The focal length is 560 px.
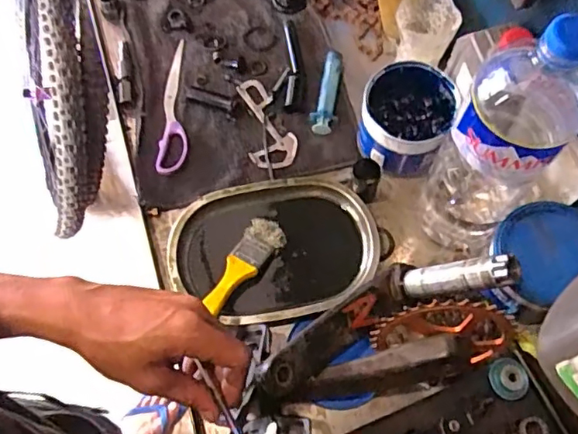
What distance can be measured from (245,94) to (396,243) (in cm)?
26.0

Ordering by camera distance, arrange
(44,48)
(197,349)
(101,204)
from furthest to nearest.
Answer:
(101,204), (44,48), (197,349)

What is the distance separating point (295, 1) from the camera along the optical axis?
76.0 centimetres

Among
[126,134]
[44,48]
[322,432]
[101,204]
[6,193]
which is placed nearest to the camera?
[322,432]

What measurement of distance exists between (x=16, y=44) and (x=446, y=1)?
4.275ft

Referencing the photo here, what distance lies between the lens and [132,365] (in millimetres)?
390

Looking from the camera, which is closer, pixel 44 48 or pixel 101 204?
pixel 44 48

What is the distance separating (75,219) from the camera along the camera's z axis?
3.951 feet

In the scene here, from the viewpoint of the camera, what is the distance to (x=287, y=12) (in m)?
0.756

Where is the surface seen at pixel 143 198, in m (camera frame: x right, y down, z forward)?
(-0.165, -0.022, 0.635)

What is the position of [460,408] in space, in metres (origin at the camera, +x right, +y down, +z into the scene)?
(0.155, 0.173, 0.507)

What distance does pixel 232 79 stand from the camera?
707 mm

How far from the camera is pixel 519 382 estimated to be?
0.509 metres

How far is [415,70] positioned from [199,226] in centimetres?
29.6

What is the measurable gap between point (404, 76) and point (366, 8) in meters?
0.177

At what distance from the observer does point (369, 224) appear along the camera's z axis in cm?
61.5

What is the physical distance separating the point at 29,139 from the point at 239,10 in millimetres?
1196

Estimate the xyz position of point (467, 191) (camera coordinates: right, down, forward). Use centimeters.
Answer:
(19.8, -2.8, 62.1)

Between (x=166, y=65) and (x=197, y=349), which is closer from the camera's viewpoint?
(x=197, y=349)

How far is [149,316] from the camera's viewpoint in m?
0.395

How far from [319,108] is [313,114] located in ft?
0.035

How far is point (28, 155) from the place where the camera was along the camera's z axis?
1.715 metres

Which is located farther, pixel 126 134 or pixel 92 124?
pixel 92 124
